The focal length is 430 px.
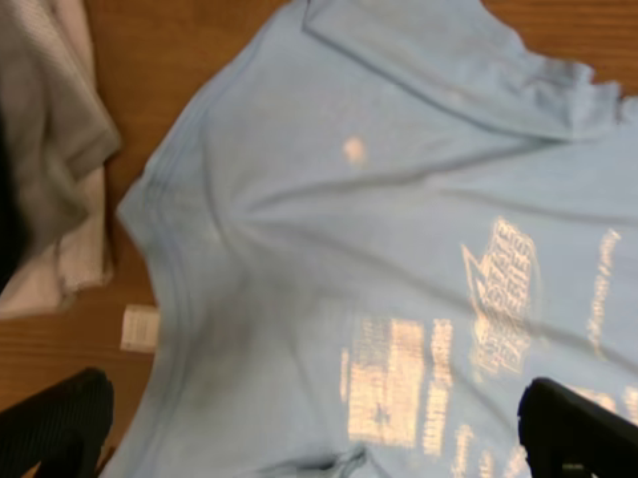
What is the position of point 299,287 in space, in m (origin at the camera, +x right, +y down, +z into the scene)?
(-0.013, 0.033, 0.298)

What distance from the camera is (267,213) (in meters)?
0.293

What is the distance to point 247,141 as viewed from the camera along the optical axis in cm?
28.9

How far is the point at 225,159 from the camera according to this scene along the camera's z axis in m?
0.288

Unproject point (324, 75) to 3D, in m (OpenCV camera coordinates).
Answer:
(0.004, -0.111, 0.292)

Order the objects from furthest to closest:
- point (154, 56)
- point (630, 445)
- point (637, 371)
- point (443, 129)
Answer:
point (637, 371) → point (443, 129) → point (154, 56) → point (630, 445)

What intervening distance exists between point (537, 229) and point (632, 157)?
0.092 meters

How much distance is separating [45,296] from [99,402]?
0.195 m

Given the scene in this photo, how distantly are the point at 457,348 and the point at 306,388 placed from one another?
0.371 ft

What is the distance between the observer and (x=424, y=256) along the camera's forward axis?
30.6 centimetres

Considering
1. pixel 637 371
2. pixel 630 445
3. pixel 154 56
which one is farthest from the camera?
pixel 637 371

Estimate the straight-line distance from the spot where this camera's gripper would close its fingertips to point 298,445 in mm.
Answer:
237

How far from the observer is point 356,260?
0.301m

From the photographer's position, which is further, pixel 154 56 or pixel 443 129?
pixel 443 129

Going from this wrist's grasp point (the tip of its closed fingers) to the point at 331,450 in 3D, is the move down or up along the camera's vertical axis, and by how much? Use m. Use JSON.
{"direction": "down", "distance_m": 0.117}

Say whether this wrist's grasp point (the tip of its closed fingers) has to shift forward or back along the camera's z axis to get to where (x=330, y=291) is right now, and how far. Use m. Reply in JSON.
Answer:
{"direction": "forward", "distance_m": 0.205}

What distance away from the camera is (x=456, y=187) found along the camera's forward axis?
30.6 cm

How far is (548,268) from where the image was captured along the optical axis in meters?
0.317

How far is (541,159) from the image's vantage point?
312 mm

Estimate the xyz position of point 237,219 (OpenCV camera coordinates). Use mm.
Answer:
(-55, -13, 291)

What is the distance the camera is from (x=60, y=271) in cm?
25.0

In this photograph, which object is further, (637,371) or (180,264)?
(637,371)

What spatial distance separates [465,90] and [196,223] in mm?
208

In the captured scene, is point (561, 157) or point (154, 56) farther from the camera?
point (561, 157)

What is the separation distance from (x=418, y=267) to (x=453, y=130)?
0.100 meters

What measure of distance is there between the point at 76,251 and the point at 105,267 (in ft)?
0.071

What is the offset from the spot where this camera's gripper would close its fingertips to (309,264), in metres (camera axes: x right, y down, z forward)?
(-0.006, -0.016, 0.202)
